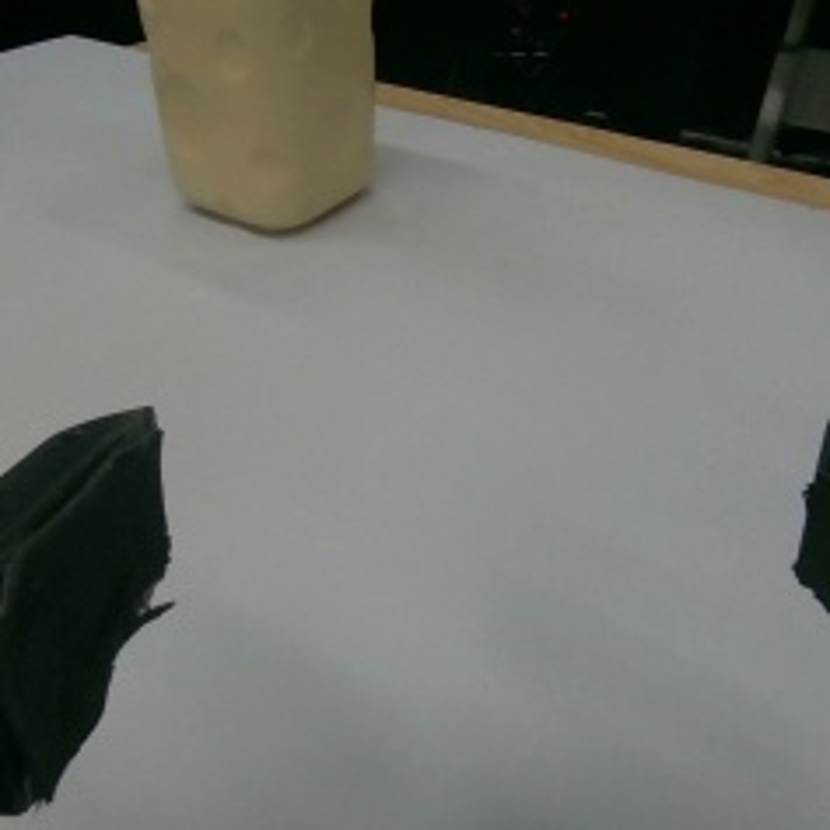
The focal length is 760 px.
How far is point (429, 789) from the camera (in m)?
0.165
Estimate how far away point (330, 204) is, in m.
0.369
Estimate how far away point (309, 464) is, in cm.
24.3
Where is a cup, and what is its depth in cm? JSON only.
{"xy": [267, 96], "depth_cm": 31.5}
